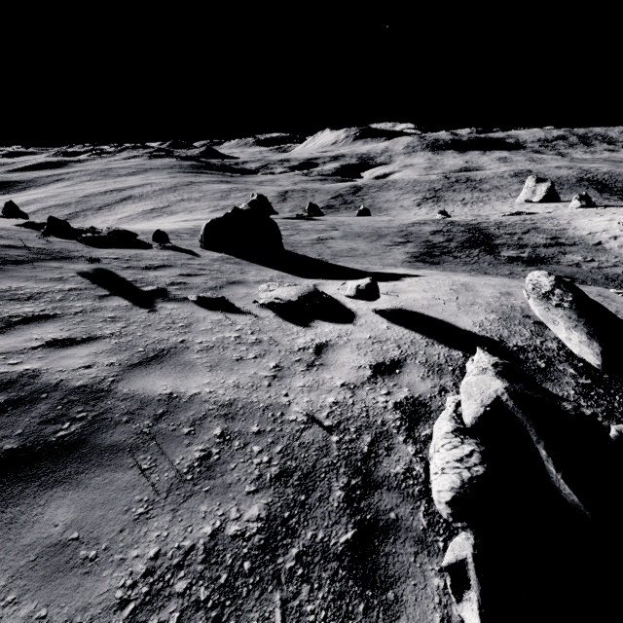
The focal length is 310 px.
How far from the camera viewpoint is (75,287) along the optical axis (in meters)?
5.92

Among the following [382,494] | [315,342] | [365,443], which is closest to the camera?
[382,494]

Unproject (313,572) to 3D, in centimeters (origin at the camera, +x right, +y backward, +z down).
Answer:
(2, -204, 171)

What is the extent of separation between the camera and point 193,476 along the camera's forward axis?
2.55 meters

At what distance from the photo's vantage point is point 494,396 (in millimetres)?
2676

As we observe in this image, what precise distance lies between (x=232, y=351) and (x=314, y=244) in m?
12.8

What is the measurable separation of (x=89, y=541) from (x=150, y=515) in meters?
0.37

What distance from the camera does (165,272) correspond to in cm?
789

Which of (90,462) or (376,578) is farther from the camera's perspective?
(90,462)

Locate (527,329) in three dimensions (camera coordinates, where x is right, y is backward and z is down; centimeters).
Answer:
(397, -573, 33)

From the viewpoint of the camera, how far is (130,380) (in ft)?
11.2

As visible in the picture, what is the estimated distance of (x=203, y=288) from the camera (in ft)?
23.2

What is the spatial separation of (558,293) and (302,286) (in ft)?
15.0

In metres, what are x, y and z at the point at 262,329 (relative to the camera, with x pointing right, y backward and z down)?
(-0.84, -5.30, 0.31)

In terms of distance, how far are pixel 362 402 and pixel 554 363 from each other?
3.10 meters

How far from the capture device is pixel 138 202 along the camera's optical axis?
78000mm

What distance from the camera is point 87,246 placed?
363 inches

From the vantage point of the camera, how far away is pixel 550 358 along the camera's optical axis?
4.62 m

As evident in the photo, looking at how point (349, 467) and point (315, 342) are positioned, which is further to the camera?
point (315, 342)

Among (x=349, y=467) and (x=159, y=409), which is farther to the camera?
(x=159, y=409)

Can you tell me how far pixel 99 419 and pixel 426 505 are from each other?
298 cm

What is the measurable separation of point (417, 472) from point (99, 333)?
14.2 feet

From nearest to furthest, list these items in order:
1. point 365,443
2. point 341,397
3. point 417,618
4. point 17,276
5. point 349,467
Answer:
point 417,618 < point 349,467 < point 365,443 < point 341,397 < point 17,276
